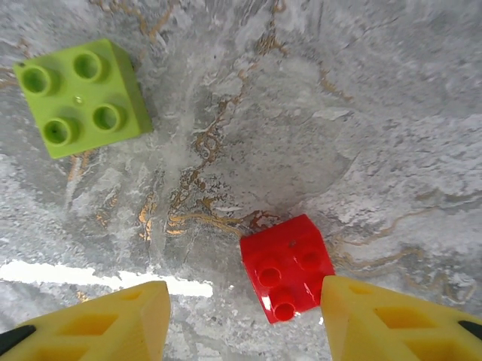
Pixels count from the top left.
(1) To swap the places of the red brick at pixel <288, 267> and the lime-green brick at pixel <82, 96>, which way in the image must the red brick at pixel <288, 267> move, right or left? Answer in JSON.
Solution: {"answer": "left"}
(2) If you stood in front of the camera looking at it, would the lime-green brick at pixel <82, 96> be on your left? Answer in JSON.
Solution: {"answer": "no"}
(3) Would a line sliding down from the top of the photo reach the lime-green brick at pixel <82, 96> before the red brick at pixel <288, 267>? Answer in JSON.
Solution: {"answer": "yes"}
